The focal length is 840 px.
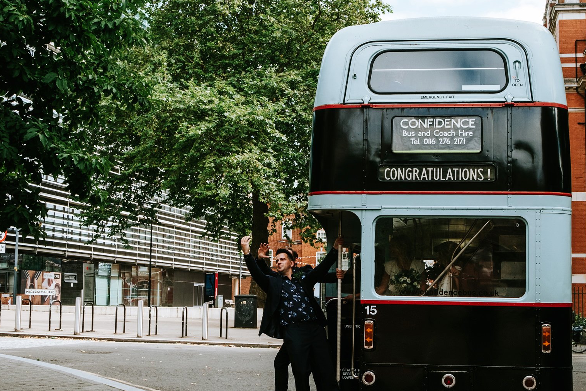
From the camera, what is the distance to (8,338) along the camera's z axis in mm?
23721

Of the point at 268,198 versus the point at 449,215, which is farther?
the point at 268,198

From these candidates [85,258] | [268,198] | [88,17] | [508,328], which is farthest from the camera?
[85,258]

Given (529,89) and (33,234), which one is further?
(33,234)

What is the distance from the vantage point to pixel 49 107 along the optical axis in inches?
351

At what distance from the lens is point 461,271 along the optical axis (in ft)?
22.8

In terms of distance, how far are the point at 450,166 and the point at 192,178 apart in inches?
858

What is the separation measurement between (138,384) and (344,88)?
7572 mm

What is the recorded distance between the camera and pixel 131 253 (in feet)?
229

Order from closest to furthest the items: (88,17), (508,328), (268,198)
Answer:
1. (508,328)
2. (88,17)
3. (268,198)

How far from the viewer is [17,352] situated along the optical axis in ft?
60.6

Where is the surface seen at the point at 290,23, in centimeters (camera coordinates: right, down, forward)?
(-8, -589, 2878)

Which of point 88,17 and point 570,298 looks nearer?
point 570,298

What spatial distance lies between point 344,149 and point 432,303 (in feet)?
4.93

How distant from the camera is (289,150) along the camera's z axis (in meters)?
27.2

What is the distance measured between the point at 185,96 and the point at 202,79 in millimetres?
2987

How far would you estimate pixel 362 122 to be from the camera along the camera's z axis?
7.17 metres

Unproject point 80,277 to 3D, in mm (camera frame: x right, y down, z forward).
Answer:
(-15928, 6182, 64098)

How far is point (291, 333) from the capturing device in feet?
25.4

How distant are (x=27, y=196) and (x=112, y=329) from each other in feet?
67.5

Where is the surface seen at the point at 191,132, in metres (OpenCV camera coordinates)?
(-3.01, -1.85, 25.09)

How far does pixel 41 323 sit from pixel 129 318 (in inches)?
296

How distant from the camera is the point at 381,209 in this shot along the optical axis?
277 inches
